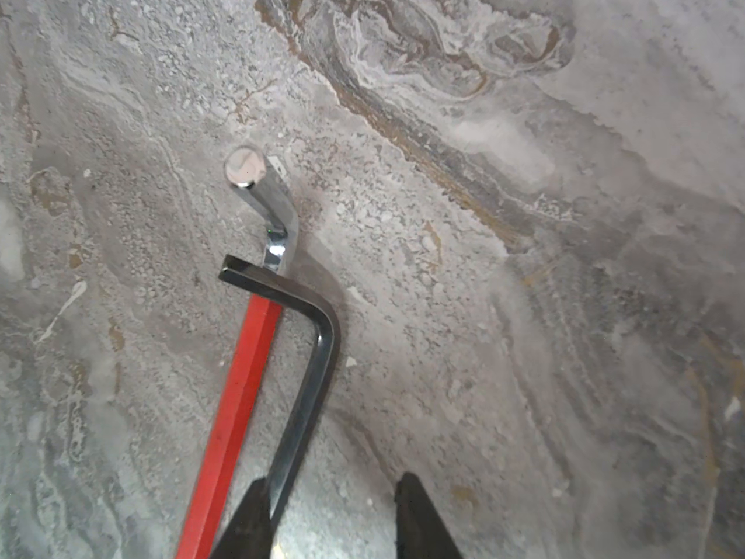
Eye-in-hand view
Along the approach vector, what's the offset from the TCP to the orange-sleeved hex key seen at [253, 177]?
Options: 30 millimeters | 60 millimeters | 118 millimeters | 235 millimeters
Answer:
30 millimeters
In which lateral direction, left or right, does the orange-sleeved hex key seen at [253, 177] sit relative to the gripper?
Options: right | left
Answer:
left
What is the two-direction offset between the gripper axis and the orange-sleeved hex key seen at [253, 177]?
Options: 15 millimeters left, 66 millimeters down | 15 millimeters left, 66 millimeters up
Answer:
15 millimeters left, 66 millimeters up
